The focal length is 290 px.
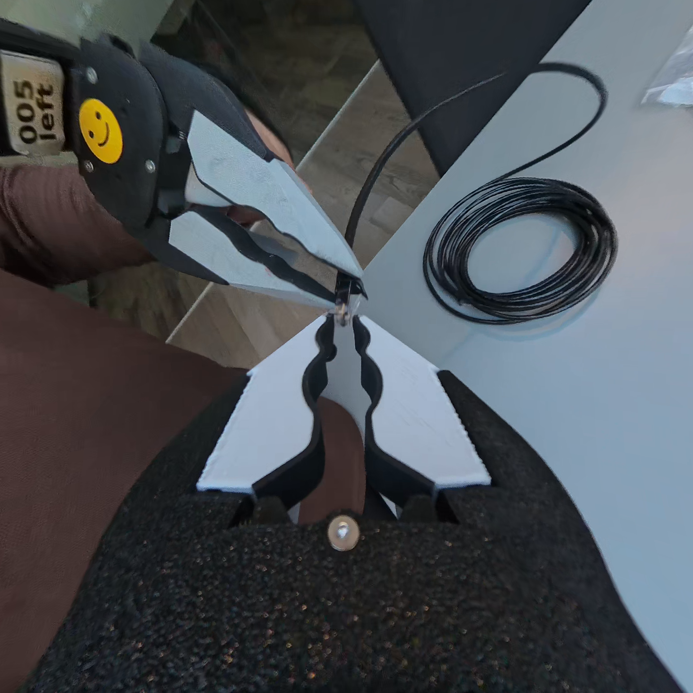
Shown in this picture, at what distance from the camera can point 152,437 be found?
9.19 inches

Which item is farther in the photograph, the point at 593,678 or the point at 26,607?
the point at 26,607

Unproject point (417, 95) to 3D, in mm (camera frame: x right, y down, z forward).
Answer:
(107, -379, 438)

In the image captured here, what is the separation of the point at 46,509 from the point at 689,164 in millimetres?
666

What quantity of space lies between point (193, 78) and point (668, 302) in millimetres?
448

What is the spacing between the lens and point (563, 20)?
0.455 metres

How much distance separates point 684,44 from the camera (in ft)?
1.192

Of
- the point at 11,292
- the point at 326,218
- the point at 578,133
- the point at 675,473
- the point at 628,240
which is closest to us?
the point at 326,218

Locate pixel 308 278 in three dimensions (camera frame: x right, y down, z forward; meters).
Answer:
(-0.020, -0.037, 0.155)

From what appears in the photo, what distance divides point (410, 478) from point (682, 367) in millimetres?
388

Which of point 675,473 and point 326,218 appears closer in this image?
point 326,218

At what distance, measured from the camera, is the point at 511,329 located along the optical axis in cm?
37.7

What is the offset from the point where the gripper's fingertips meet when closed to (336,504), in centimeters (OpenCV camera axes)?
(-1.2, 21.2, 21.0)

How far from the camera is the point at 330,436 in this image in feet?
1.318

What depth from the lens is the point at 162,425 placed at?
244 millimetres

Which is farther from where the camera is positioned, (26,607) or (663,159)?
(663,159)

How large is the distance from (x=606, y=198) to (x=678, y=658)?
462mm

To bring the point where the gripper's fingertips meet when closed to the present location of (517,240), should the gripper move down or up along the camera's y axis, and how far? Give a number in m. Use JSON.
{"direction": "up", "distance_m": 0.134}

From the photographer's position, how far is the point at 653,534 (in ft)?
0.877

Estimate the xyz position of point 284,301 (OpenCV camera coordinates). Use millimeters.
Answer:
(-378, -271, 1764)

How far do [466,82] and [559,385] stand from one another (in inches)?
18.65

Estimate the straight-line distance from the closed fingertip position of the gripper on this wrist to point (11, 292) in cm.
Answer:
28.6

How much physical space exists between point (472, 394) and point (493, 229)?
1.394 ft

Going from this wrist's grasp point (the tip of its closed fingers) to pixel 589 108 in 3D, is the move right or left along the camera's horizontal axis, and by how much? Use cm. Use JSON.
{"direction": "right", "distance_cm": 33.8}

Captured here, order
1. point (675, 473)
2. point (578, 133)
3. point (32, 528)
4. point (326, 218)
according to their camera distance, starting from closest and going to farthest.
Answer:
point (326, 218) < point (32, 528) < point (675, 473) < point (578, 133)

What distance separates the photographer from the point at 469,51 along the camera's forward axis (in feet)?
1.420

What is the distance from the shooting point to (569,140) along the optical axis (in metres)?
0.404
